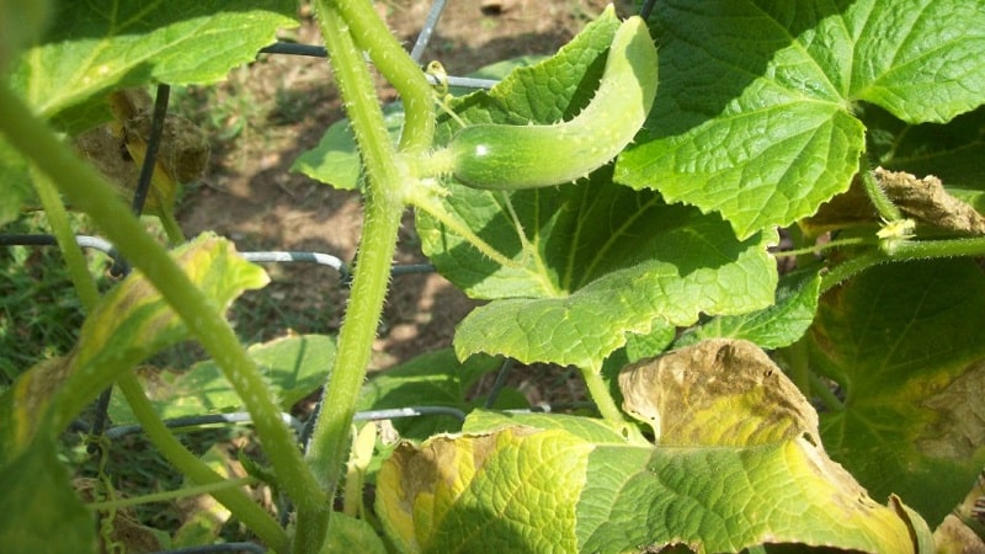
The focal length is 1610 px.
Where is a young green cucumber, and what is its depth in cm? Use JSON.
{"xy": [569, 137], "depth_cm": 42.6}
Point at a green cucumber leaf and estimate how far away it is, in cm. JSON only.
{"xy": [582, 239], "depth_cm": 50.0}
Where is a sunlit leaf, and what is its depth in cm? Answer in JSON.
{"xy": [221, 397], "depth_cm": 58.8}
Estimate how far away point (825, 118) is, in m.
0.46
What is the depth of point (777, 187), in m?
0.45
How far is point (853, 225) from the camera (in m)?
0.50
